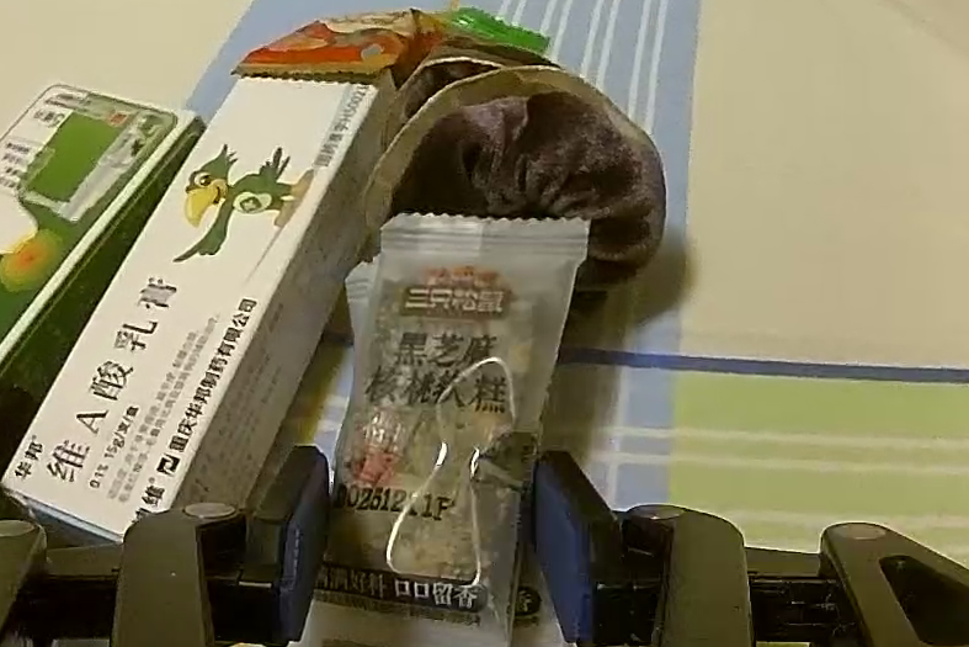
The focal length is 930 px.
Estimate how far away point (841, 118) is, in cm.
22.7
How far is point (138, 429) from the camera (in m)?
0.168
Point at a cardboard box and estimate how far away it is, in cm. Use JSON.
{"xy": [175, 391], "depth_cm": 17.2}
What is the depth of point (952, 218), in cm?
20.1
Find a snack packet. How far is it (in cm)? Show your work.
Location: (469, 296)
Endpoints: (343, 433), (531, 461)
Size in pixels = sqrt((531 - 343)^2 + (461 - 433)^2) = 190 px
Actual size: about 2.9 cm
Depth = focal length * actual size / size in pixels = 930 * 2.9 / 190 = 14.2 cm
